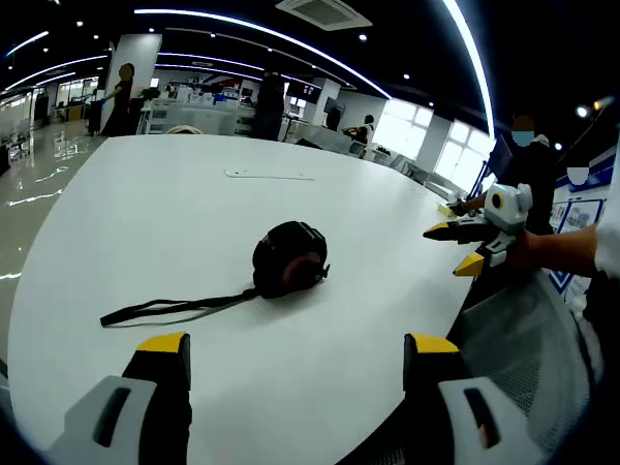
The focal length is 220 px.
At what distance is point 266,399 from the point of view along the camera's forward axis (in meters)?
0.14

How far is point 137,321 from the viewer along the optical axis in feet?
0.50

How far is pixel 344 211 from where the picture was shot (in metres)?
0.56

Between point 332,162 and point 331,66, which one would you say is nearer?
point 332,162

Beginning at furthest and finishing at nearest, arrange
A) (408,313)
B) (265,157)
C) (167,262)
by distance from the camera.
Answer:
(265,157) > (408,313) > (167,262)

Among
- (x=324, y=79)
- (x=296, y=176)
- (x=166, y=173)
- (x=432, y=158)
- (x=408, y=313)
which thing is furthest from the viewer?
(x=324, y=79)

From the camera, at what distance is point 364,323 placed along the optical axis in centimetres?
25.3

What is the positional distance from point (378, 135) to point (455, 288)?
21.979ft

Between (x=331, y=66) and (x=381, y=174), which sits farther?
(x=331, y=66)

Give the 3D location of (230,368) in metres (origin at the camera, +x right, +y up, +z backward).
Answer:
(-0.071, -0.121, -0.158)

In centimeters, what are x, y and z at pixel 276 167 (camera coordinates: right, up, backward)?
(-11.4, 21.9, -71.0)

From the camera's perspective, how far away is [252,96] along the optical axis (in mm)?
5179

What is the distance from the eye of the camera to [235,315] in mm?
209

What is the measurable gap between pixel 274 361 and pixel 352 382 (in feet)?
0.27

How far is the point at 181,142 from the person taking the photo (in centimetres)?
72.0

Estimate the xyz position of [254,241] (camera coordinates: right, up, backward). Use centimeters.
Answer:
(-8.6, -1.3, -33.1)

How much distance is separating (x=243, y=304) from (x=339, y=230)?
0.28m

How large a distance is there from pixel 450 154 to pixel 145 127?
6.48 m

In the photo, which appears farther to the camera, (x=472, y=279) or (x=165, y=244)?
(x=472, y=279)

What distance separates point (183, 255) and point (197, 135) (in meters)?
0.87

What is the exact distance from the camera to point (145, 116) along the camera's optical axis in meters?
2.02

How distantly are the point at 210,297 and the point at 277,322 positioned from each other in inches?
3.17

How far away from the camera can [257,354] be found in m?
0.18
